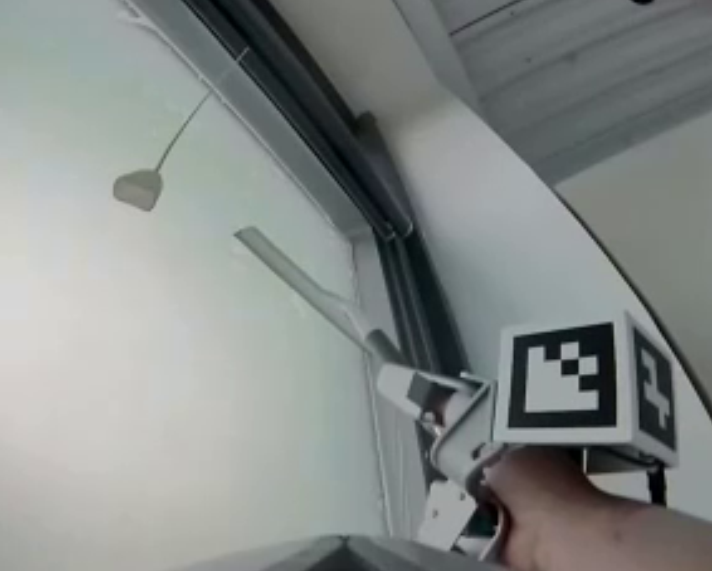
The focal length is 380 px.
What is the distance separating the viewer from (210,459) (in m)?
0.201

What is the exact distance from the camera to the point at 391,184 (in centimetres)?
81.9

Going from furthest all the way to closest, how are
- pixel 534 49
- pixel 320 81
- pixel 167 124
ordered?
pixel 534 49
pixel 320 81
pixel 167 124

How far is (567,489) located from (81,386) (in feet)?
0.803

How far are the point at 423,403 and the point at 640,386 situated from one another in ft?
0.399

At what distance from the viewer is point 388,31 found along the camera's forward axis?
41.41 inches

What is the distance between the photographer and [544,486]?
0.519 ft

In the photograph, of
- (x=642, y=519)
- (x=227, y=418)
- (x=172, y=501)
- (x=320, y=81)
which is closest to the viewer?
(x=642, y=519)

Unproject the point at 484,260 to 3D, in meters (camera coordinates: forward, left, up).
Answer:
(0.608, -0.207, 0.044)

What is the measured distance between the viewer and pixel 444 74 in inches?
48.14

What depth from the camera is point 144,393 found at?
0.613ft

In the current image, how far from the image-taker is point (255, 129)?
517mm

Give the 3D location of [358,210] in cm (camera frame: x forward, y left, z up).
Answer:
(61.9, -0.4, 12.2)

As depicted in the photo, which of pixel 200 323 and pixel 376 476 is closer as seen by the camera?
pixel 200 323

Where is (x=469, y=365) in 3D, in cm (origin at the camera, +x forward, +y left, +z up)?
(49.7, -15.5, -10.6)

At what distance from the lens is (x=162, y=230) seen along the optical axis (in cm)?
27.0

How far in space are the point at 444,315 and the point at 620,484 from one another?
307mm

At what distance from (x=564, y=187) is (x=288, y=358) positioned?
1.818ft

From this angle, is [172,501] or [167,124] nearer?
[172,501]

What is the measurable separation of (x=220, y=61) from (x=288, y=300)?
322 millimetres

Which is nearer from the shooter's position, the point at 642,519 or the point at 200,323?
the point at 642,519

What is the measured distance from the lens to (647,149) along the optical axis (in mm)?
561

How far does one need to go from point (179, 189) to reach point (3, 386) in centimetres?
22.6
